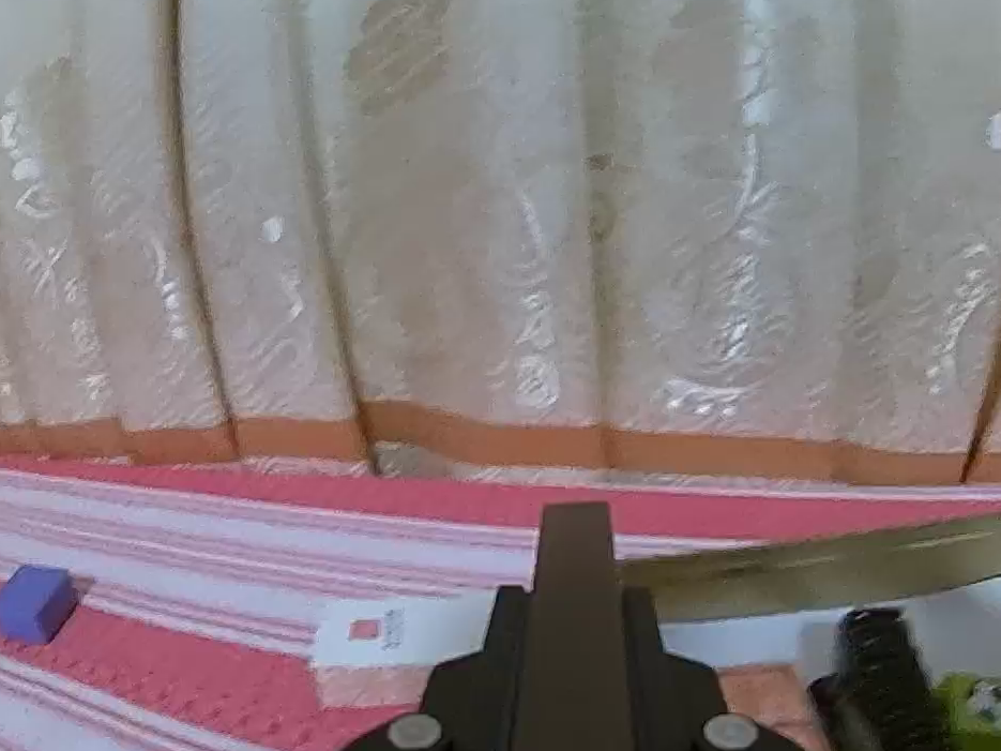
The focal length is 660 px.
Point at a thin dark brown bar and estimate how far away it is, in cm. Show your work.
Location: (575, 643)
Edge pixels: (516, 703), (632, 699)
Size in the image = sqrt((632 - 516)^2 + (703 - 699)^2) = 116 px
Actual size ≈ 1.6 cm
Depth = focal length * actual size / size in the image = 660 * 1.6 / 116 = 9.1 cm
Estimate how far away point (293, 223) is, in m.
0.325
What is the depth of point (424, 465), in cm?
42.6
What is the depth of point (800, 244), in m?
0.343
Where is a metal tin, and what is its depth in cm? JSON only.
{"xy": [859, 562], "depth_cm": 27.9}
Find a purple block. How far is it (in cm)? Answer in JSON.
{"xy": [34, 602], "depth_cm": 22.9}
